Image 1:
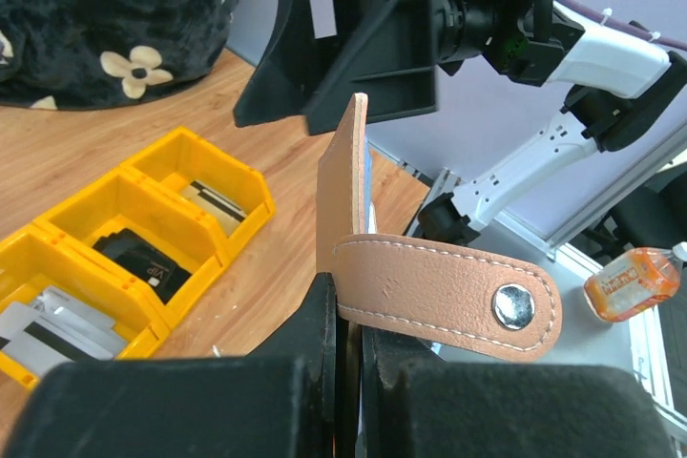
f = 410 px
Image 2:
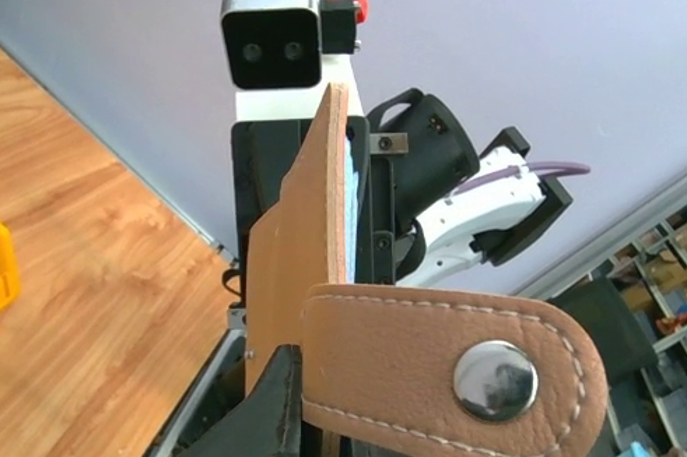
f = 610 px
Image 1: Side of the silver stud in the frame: right.
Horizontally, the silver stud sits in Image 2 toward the right.
